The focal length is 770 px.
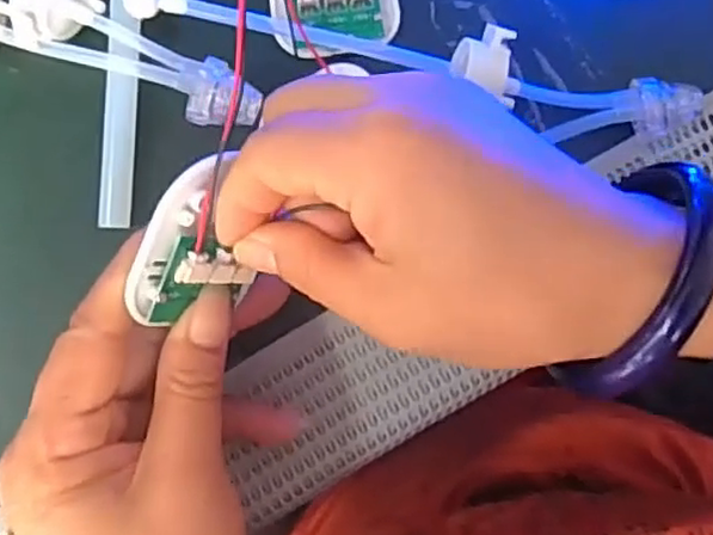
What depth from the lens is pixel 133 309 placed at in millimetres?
232

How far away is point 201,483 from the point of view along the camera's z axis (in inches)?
9.22

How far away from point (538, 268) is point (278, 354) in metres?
0.132

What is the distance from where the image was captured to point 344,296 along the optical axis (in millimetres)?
214

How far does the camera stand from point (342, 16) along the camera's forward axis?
289mm

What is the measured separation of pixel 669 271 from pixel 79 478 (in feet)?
0.541

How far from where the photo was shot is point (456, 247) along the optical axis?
0.608 ft

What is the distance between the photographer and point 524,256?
7.32 inches

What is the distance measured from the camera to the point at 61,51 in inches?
10.77

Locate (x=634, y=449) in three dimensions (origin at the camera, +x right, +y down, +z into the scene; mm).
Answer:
(136, 86, 396)

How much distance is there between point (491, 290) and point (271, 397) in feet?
0.417

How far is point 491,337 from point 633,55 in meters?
0.167

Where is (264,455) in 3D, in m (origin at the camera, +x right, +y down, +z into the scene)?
(-0.034, 0.066, 0.293)

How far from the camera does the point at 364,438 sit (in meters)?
0.295

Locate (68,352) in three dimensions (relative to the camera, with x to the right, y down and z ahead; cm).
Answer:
(-8.2, 2.3, 22.7)

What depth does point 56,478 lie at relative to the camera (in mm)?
219
